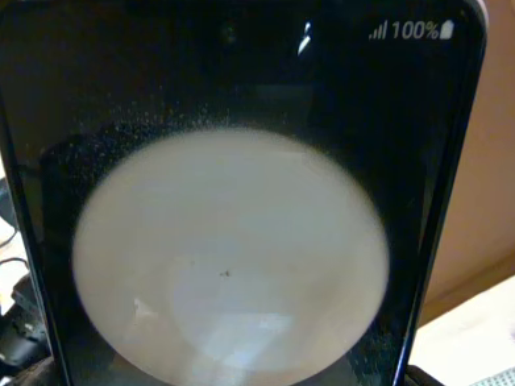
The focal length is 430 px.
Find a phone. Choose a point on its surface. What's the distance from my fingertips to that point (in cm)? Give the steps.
Where the fingertips would meet: pixel (233, 385), depth ≈ 9.5 cm
Phone: pixel (229, 128), depth ≈ 6.8 cm
Ahead = object depth − fingertip depth = 6.8 − 9.5 = -2.7 cm
Right of the fingertips ≈ 0.0 cm
Down from the fingertips ≈ -5.0 cm
Straight-line distance = √(ahead² + right² + down²) = √((-2.7)² + 0.0² + (-5.0)²) = 5.7 cm
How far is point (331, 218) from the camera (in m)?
0.073
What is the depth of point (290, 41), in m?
0.062
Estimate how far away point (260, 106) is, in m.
0.067
